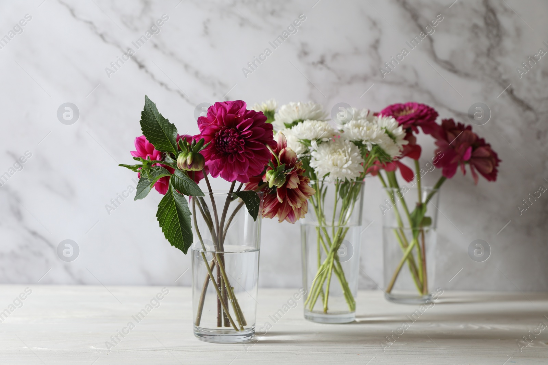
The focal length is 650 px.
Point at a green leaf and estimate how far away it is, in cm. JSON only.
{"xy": [175, 219], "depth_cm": 59.5}
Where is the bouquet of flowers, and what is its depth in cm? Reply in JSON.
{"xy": [228, 160], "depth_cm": 59.1}
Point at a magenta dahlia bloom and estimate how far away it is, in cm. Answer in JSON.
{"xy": [235, 140], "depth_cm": 58.6}
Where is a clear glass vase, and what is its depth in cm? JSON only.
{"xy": [224, 268], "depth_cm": 62.9}
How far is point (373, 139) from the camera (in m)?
0.696
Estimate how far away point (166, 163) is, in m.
0.608
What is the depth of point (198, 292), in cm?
64.2
